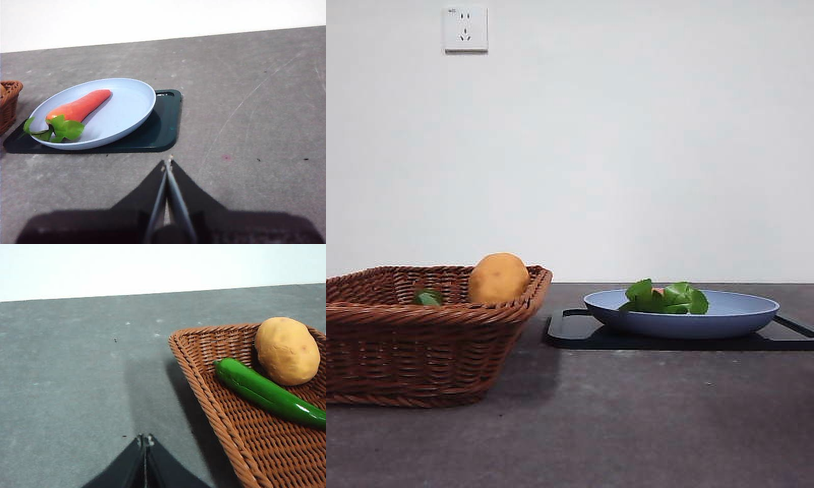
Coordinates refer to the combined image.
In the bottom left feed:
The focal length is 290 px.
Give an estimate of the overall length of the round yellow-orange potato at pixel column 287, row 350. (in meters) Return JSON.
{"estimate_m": 0.091}
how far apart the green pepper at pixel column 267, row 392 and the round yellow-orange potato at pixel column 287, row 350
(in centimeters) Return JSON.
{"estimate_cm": 6.3}
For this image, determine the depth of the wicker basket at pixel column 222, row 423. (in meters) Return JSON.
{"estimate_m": 0.223}
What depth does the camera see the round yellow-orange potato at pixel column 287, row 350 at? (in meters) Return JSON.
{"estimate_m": 0.331}
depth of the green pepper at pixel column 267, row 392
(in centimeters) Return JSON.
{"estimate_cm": 30.6}
